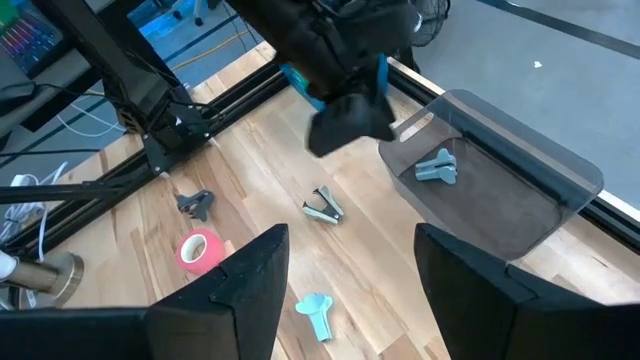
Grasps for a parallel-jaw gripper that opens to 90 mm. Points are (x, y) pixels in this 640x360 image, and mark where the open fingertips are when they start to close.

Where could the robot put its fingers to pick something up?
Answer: [[175, 209], [218, 199]]

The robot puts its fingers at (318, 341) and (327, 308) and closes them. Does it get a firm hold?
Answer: No

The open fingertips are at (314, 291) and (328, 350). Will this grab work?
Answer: Yes

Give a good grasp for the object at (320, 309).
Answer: [[295, 317], [335, 316]]

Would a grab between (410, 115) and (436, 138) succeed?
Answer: Yes

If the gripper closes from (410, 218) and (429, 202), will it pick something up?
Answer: Yes

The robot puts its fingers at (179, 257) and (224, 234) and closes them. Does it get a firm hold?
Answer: Yes

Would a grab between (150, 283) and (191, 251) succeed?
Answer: No

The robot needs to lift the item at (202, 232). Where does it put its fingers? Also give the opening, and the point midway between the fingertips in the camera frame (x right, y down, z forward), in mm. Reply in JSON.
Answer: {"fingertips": [[185, 277], [218, 228]], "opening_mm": 82, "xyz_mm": [-184, 105, 481]}

